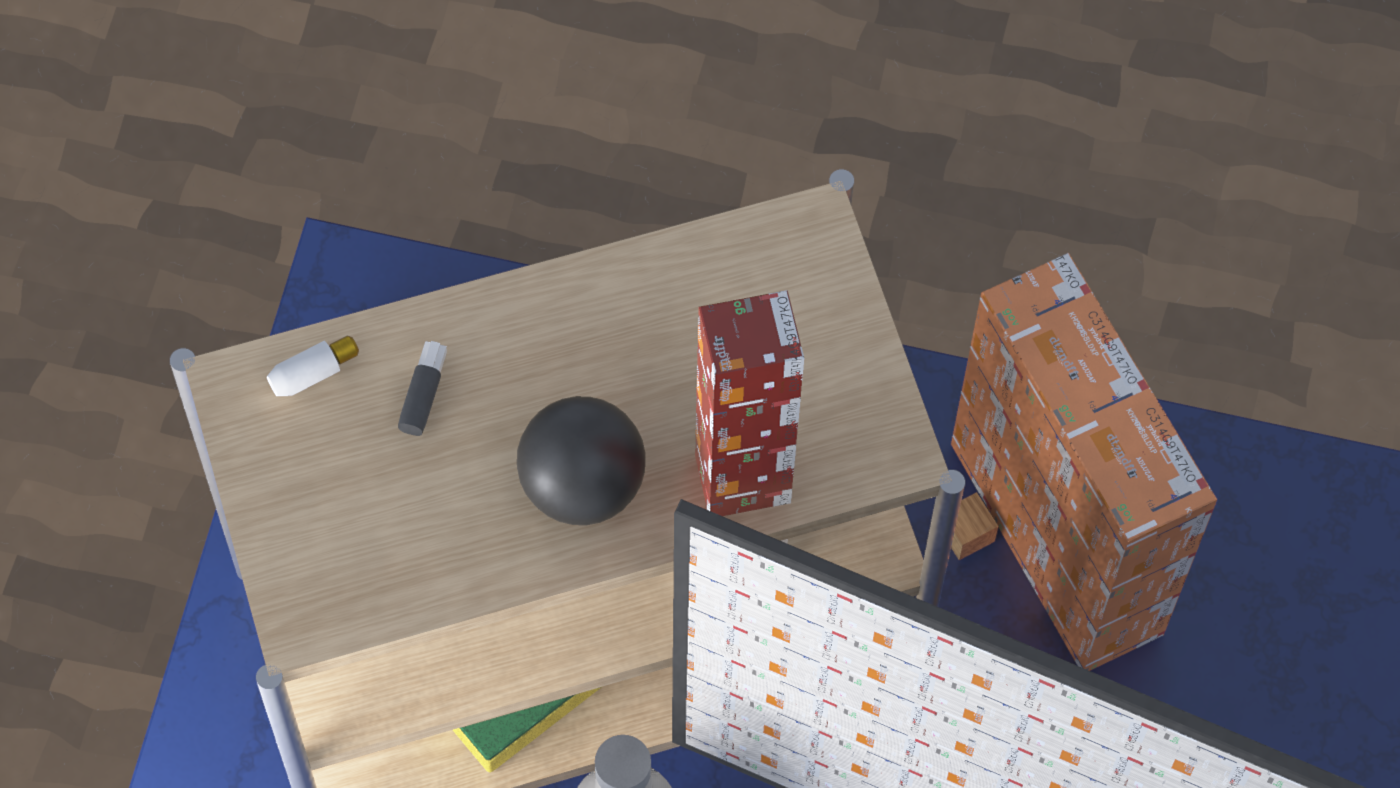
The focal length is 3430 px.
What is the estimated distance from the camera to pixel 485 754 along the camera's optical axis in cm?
202.1

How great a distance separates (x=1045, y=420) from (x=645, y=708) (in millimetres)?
314

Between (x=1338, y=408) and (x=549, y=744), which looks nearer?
(x=549, y=744)

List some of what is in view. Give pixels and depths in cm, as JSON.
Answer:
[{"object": "plug", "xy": [422, 389], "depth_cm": 180.5}, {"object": "box", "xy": [1078, 463], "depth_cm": 191.4}]

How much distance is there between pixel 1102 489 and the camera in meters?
1.90

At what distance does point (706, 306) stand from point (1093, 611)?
18.50 inches

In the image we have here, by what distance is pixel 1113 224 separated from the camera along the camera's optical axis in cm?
320.9

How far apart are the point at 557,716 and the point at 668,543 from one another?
296 millimetres

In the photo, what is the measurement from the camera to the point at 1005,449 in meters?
2.04

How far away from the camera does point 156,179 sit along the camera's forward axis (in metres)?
3.22

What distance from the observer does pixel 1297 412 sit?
3.13 meters

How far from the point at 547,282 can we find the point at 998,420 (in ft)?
1.07

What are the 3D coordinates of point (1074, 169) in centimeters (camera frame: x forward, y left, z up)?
(323.2, -35.3, 21.2)

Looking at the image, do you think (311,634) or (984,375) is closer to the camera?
(311,634)

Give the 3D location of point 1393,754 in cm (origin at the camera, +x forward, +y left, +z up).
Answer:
(207.4, -42.0, -21.8)

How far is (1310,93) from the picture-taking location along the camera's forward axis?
3268 millimetres

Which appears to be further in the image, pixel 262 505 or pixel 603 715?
pixel 603 715

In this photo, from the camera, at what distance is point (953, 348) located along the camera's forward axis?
3155 millimetres
